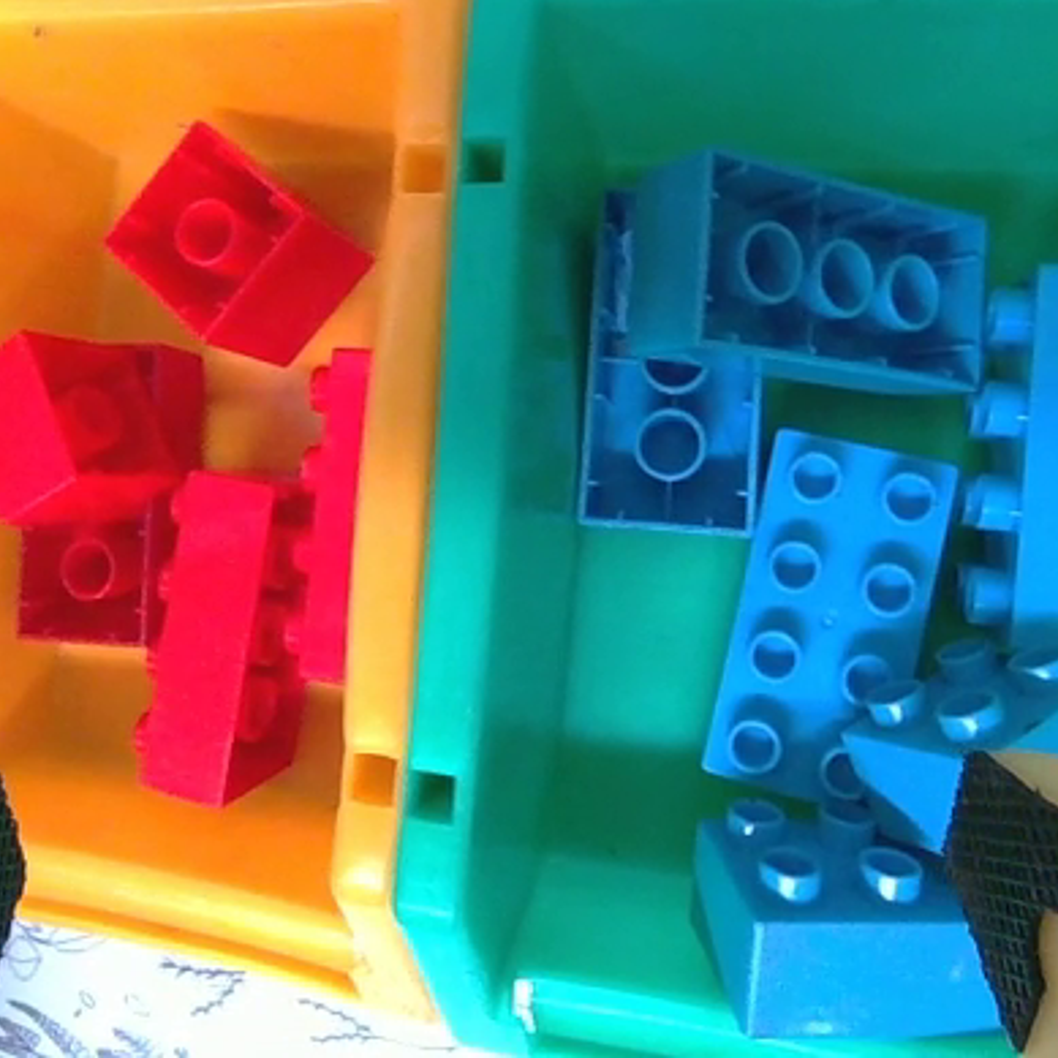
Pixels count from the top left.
Starting from the centre of the picture, which direction leads away from the blue lego at 1056,507, left or right?
[A] right
[B] left
B
To wedge a folded napkin into the gap between the blue studded plastic brick at 858,515 and the blue lego at 1056,507, which side of the blue lego at 1056,507 should it go against, from the camera's view: right or left?
[A] right
[B] left
B
Splitting the image down the middle and listing items per half, on which half's list, right or left, does the blue studded plastic brick at 858,515 not appear?
[A] right
[B] left
B
